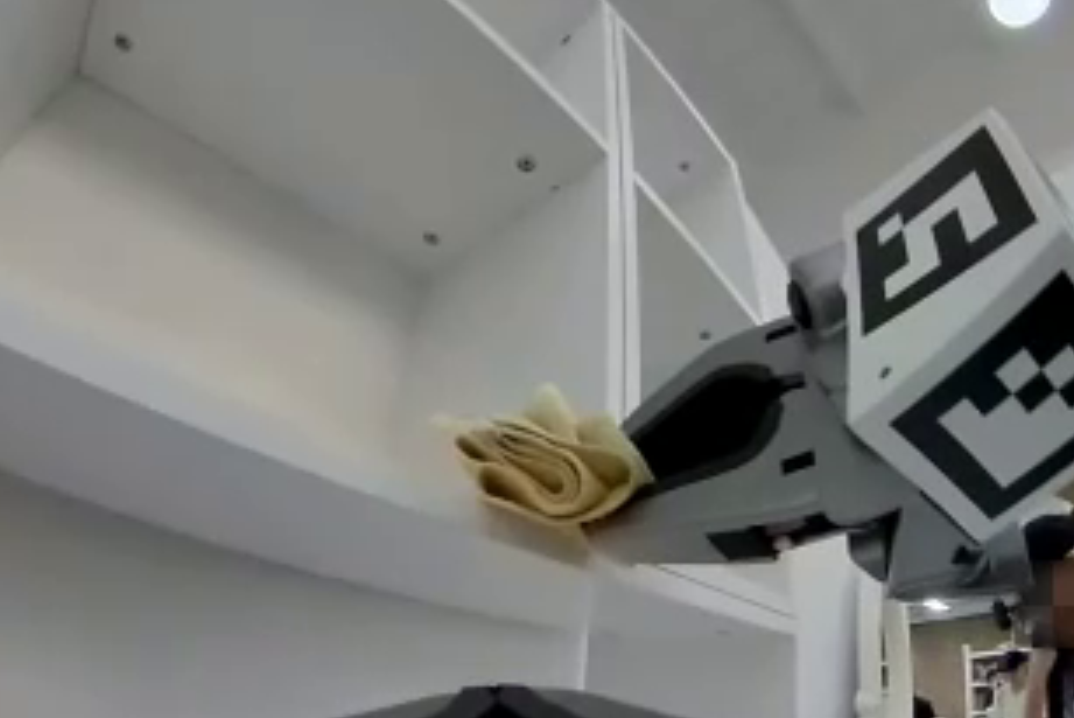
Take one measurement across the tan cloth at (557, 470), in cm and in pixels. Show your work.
Actual size ≈ 5.1 cm
Edge pixels: (526, 412), (586, 522)
Size in pixels = √((586 - 526)² + (522 - 412)²) = 125 px
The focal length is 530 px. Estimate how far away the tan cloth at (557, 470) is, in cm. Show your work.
Depth = focal length × actual size / size in pixels = 530 × 5.1 / 125 = 21.6 cm
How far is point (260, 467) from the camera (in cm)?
16.5
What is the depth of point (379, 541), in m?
0.242
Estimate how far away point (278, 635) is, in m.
0.373
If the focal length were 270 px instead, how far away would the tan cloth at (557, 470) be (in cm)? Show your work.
Depth = focal length × actual size / size in pixels = 270 × 5.1 / 125 = 11.0 cm
